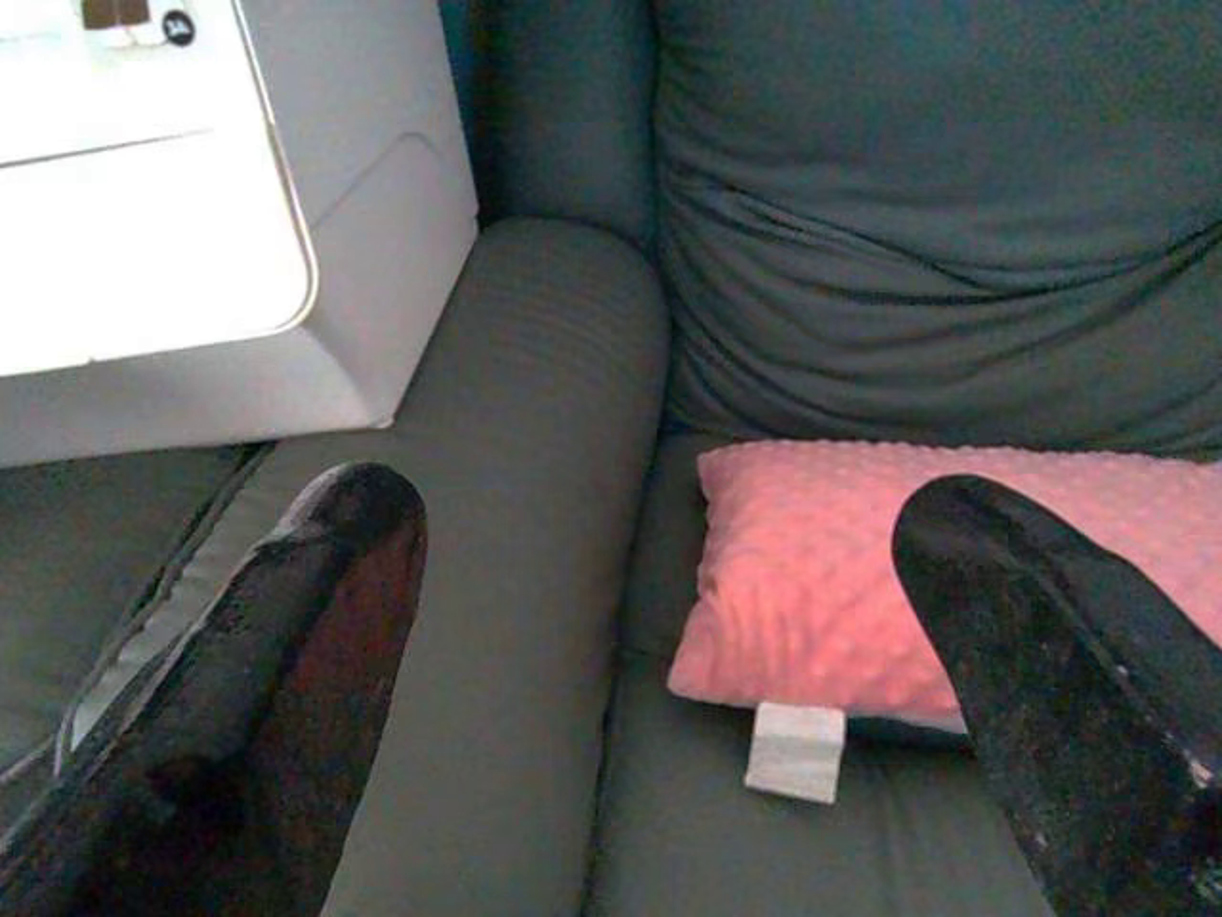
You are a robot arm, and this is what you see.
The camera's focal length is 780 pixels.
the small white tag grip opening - 5 centimetres
